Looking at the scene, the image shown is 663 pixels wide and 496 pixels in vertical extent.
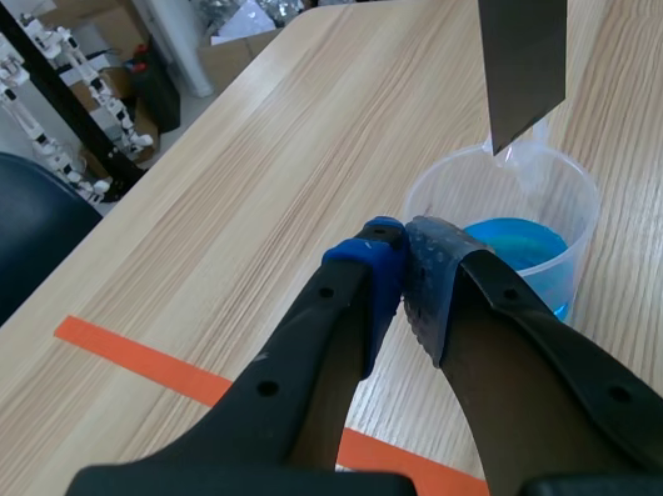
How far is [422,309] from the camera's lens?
11.5 cm

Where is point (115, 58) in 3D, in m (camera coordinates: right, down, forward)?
(-0.961, -0.850, 2.229)

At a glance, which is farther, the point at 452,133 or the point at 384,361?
the point at 452,133

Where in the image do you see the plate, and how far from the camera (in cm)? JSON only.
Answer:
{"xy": [522, 26], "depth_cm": 15.5}

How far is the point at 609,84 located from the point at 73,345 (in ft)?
1.603

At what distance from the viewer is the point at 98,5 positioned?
2163 mm

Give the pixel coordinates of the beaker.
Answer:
(578, 264)

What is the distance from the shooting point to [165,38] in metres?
2.257

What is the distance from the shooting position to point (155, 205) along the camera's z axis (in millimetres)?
485

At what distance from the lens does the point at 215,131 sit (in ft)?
1.801

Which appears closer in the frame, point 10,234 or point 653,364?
point 653,364

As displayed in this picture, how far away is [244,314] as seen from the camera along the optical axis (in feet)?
1.176

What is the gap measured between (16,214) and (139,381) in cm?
31.5

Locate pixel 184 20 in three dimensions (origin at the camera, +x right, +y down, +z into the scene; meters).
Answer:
(-0.655, -1.018, 2.216)

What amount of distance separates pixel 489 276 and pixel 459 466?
19.1 centimetres

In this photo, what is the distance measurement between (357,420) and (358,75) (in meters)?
0.389

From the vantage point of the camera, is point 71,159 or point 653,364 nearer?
point 653,364

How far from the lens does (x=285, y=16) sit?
2.137m

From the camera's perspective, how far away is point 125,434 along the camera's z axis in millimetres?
321
